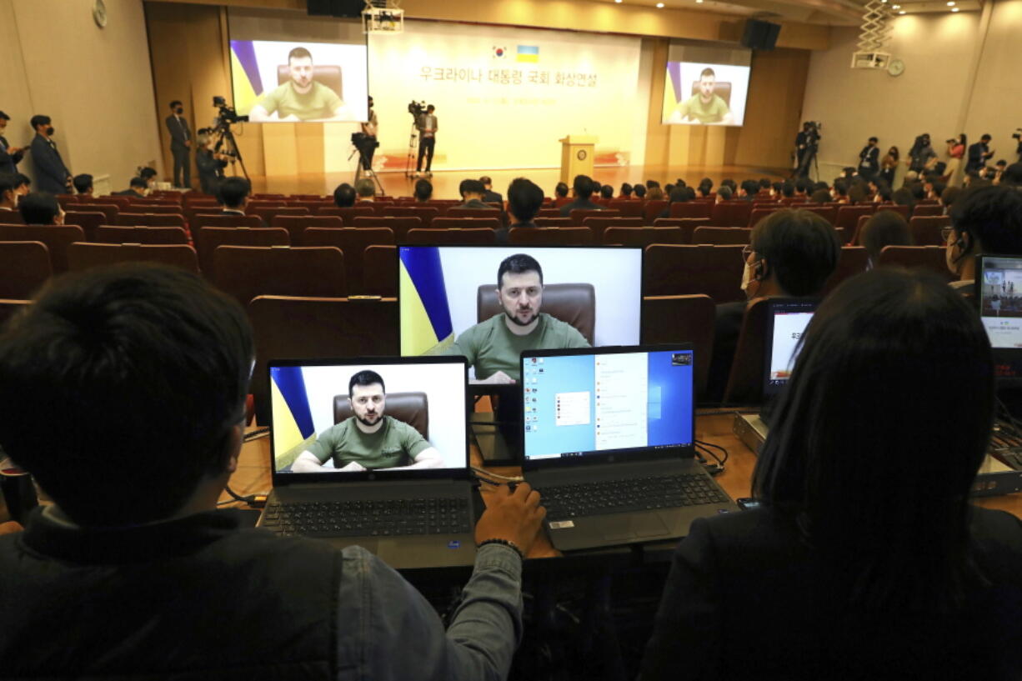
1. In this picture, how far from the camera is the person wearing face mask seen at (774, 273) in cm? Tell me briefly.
Close to 183 cm.
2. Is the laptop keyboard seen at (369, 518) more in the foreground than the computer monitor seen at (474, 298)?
yep
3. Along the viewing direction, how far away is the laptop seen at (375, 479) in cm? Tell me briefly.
Approximately 146 cm.
